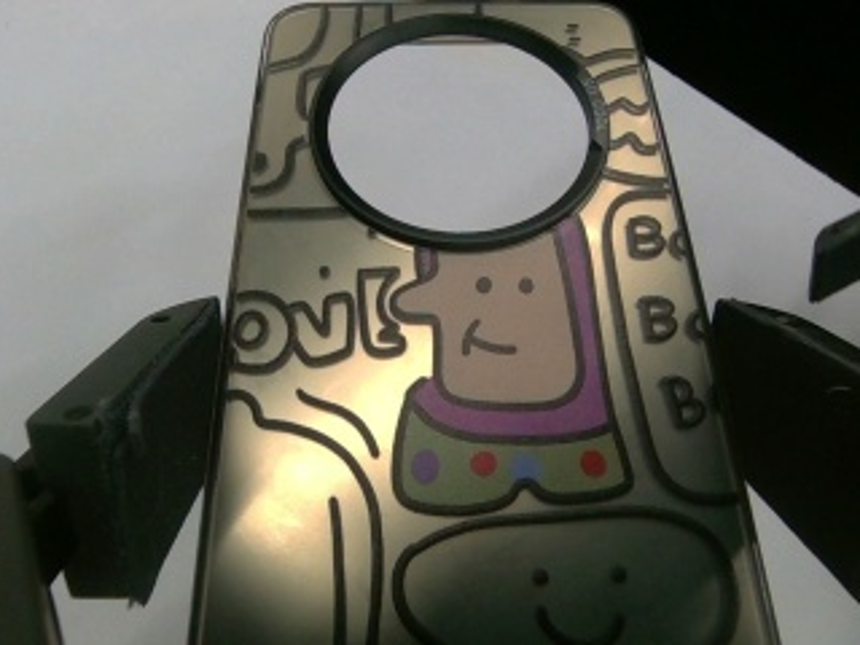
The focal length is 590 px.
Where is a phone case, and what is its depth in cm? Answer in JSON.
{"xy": [477, 490], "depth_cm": 7.4}
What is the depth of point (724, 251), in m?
0.29
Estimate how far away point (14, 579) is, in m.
0.05
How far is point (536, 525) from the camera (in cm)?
7.2
